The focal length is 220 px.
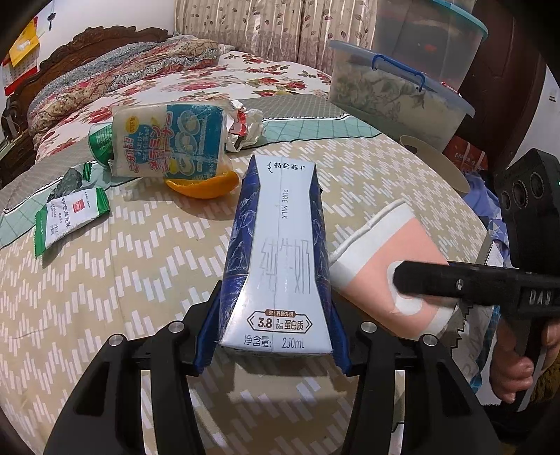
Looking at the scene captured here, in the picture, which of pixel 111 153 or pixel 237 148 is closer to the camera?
pixel 111 153

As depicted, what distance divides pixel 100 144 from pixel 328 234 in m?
0.242

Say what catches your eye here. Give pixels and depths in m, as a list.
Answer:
- milk carton (277, 266): 0.092 m
- snack bag (168, 140): 0.142 m
- orange peel (203, 186): 0.154 m

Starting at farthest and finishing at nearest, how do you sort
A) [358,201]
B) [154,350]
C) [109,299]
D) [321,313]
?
[358,201] → [109,299] → [321,313] → [154,350]

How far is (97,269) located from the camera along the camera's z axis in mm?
118

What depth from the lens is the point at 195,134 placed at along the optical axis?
0.473 feet

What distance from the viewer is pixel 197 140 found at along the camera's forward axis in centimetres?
14.7

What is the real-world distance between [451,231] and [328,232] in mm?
192

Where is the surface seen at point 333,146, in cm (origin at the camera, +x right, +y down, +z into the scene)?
(8.7, -13.1, 28.9)

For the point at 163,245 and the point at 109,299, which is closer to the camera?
the point at 109,299

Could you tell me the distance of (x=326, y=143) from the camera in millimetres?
292

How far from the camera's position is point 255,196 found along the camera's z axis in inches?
4.58

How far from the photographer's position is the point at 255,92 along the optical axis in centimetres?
62.9

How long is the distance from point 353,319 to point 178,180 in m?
0.157

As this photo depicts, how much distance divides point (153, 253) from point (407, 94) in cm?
66.0

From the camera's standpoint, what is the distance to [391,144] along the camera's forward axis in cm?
34.4

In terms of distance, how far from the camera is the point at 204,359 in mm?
69

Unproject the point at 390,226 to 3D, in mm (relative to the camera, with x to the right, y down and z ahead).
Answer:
(76, -5, 127)
